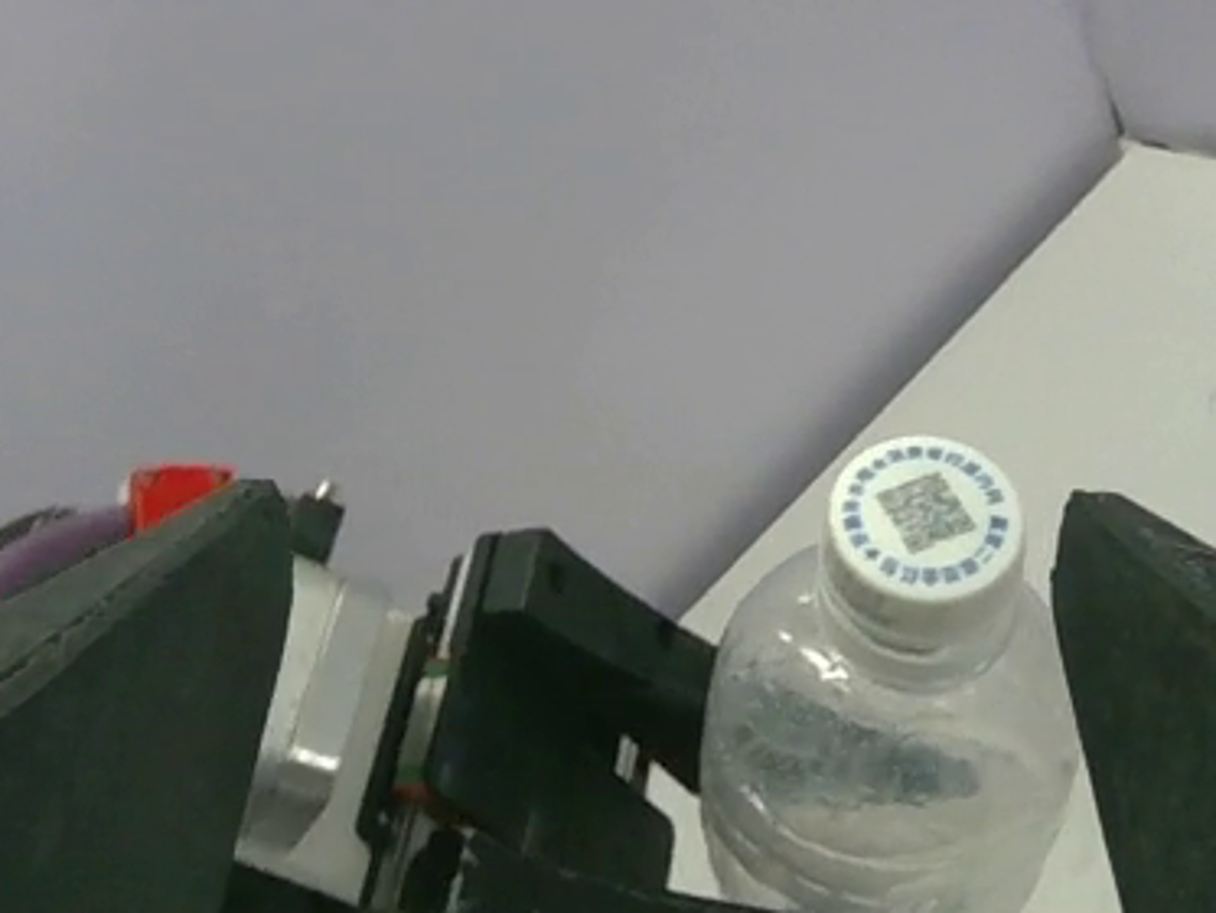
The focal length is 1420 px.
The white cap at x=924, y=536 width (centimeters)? Looks like 2.8 cm.
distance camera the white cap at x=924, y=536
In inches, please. It's roughly 8.1 in from the lens.
